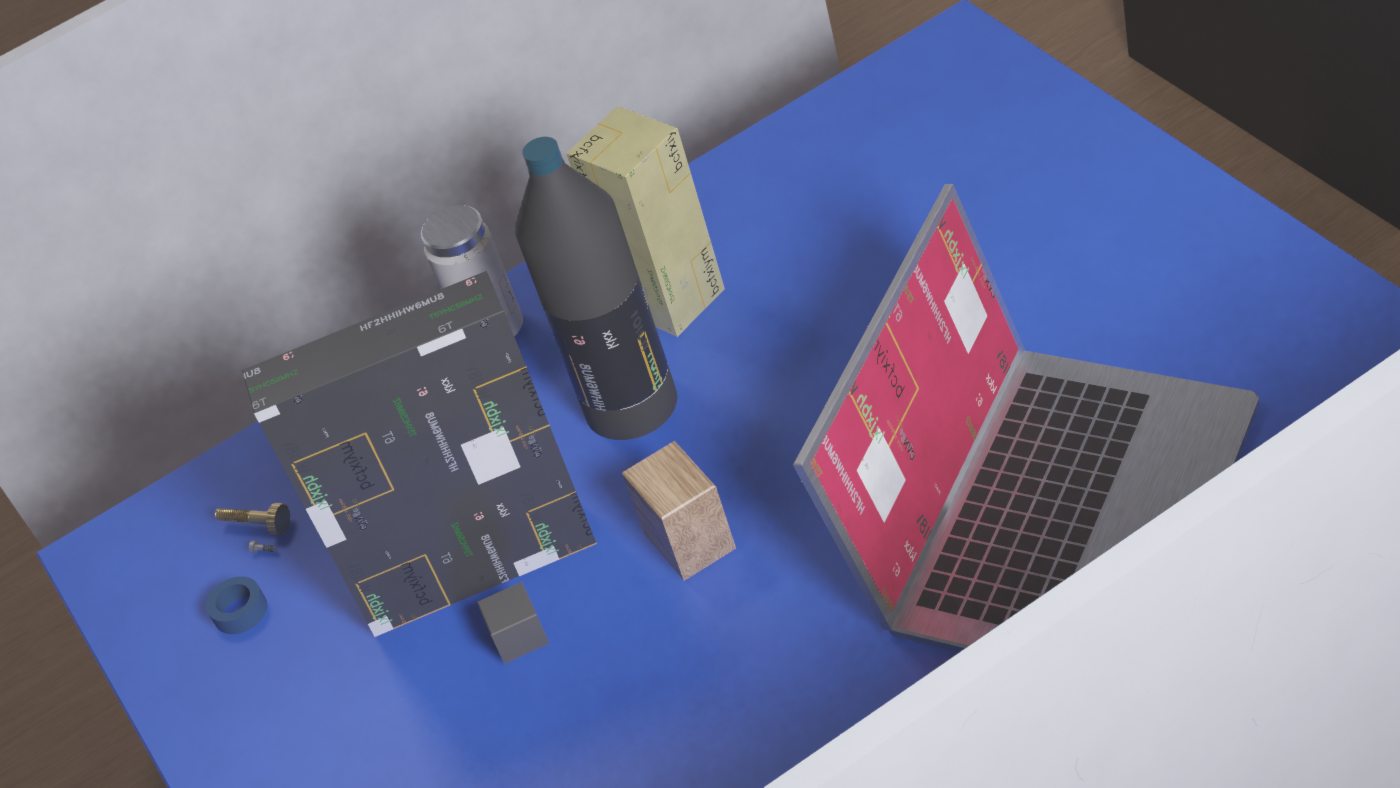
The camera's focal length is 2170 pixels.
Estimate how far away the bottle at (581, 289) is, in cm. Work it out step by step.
Physical size ≈ 8.5 cm
Opposite edges: (541, 303), (636, 271)
Apparent size = sqrt((636 - 541)^2 + (303 - 271)^2) = 100 px
Distance from the camera = focal length * physical size / apparent size = 2170 * 8.5 / 100 = 184.4 cm
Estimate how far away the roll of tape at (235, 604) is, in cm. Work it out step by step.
Physical size ≈ 4.9 cm
Opposite edges: (212, 619), (261, 590)
Apparent size = sqrt((261 - 212)^2 + (619 - 590)^2) = 57 px
Distance from the camera = focal length * physical size / apparent size = 2170 * 4.9 / 57 = 186.5 cm
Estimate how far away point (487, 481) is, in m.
1.793
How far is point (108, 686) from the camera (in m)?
2.769
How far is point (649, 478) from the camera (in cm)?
180.9
